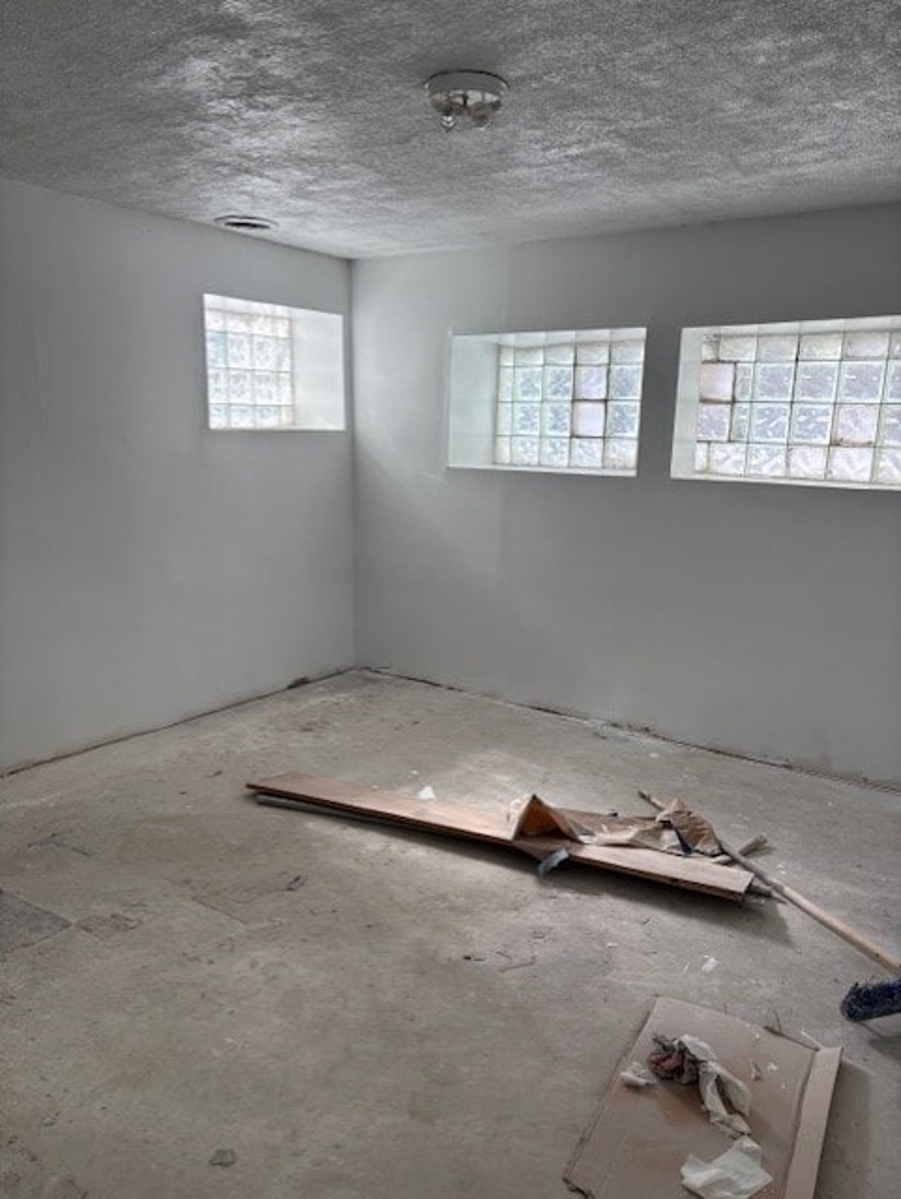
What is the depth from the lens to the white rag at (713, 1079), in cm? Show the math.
Edge pixels: (699, 1038), (736, 1136)
Actual size parallel to the image plane ≈ 26.8 cm
Size in pixels = sqrt((736 - 699)^2 + (1136 - 1038)^2) = 105 px
Focal length ≈ 830 px
Depth = focal length * actual size / size in pixels = 830 * 26.8 / 105 = 211.8 cm
